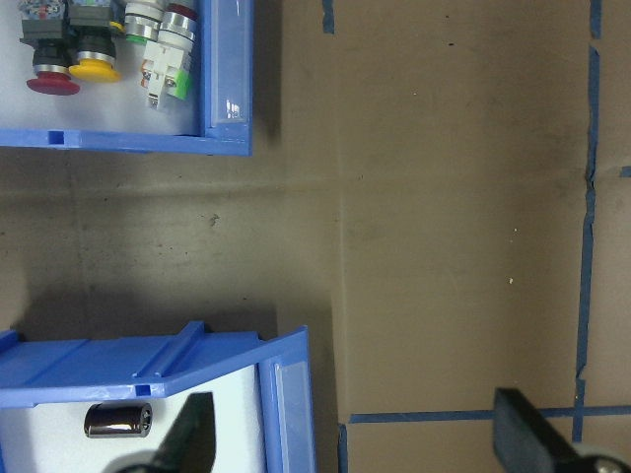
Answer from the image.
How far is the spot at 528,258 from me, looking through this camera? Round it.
Approx. 0.44 metres
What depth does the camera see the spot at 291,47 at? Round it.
Approx. 0.41 metres
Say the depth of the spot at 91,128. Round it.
Approx. 0.41 metres
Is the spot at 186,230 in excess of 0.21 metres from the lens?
Yep
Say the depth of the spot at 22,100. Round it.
Approx. 0.40 metres
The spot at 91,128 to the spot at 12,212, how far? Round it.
Approx. 0.12 metres
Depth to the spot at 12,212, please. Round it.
Approx. 0.43 metres
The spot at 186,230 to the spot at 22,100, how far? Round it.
Approx. 0.18 metres
